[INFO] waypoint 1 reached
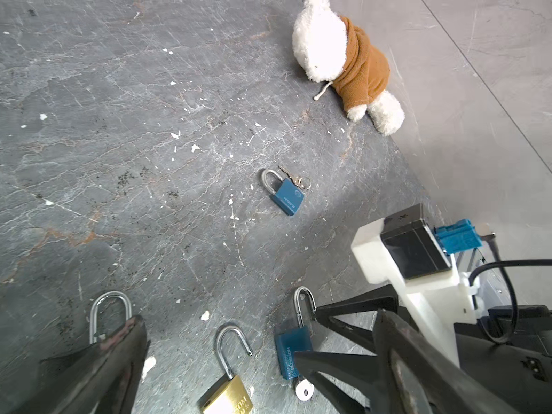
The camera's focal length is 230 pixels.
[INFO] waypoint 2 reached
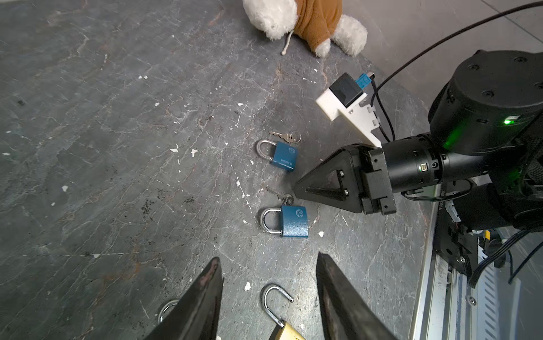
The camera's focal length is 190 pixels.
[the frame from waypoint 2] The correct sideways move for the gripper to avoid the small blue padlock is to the left.
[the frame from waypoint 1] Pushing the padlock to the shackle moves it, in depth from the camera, closer
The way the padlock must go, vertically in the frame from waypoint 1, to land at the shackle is down.
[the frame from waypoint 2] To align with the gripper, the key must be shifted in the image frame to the left.
